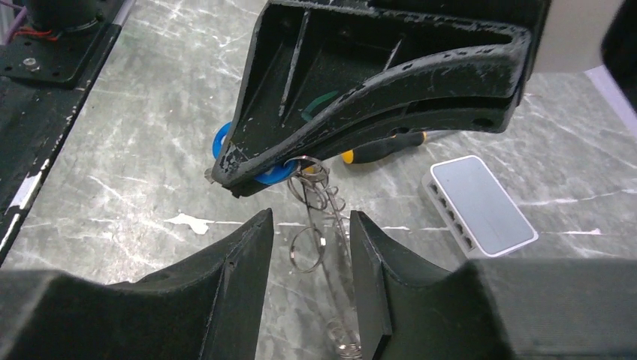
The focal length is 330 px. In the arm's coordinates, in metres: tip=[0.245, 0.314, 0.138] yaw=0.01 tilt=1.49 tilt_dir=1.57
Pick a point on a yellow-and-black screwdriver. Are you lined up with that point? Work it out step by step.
Yellow-and-black screwdriver: at (378, 149)
Where the gripper would land if lowered vertically: (283, 297)
Gap right in the picture ≈ 0.081 m
Gap up in the picture ≈ 0.142 m
Picture right, in the arm's axes = (cos(yaw), sin(yaw)) = (cos(0.01), sin(0.01)) = (1.000, 0.010)
Picture up, in the arm's axes = (-sin(yaw), cos(yaw)) = (-0.010, 1.000)
Move = gap right × picture right + gap up × picture up = 0.081 × (1.000, 0.010) + 0.142 × (-0.010, 1.000) = (0.080, 0.143) m
New position = tip + move = (0.245, 0.314) + (0.080, 0.143) = (0.325, 0.457) m
Distance to move = √(0.080² + 0.143²) = 0.164 m
Lined up (within 0.02 m)? 0.164 ≥ 0.02, so no
